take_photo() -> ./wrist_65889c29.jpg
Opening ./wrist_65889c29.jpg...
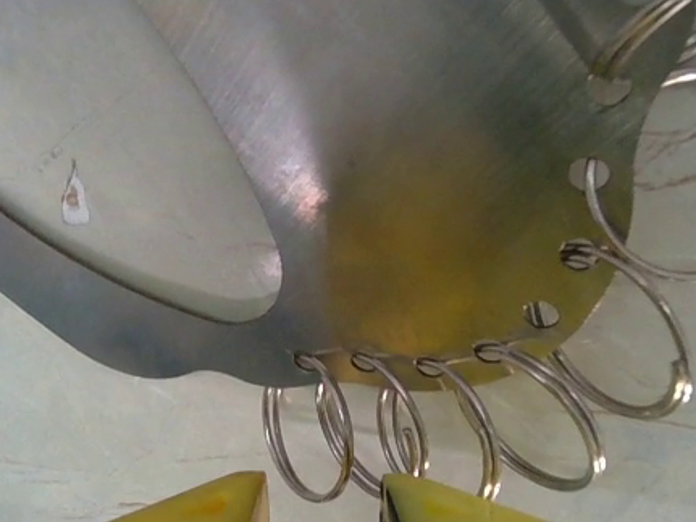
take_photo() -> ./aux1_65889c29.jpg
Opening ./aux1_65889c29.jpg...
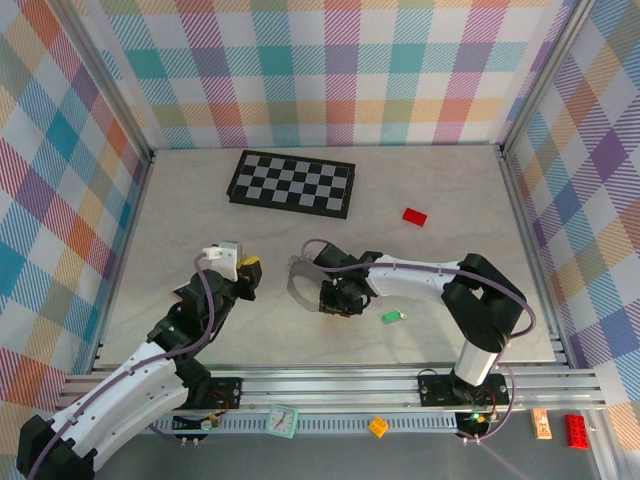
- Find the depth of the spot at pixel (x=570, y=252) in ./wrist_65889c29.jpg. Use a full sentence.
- As far as I can tell, the spot at pixel (x=570, y=252) in ./wrist_65889c29.jpg is 8.2 cm from the camera.
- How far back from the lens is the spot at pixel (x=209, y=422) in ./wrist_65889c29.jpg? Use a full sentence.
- The scene depth at the spot at pixel (x=209, y=422) in ./wrist_65889c29.jpg is 11.7 cm.
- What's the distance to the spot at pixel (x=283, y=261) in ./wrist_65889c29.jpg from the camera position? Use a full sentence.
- Along the camera's viewing axis, the spot at pixel (x=283, y=261) in ./wrist_65889c29.jpg is 9.6 cm out.
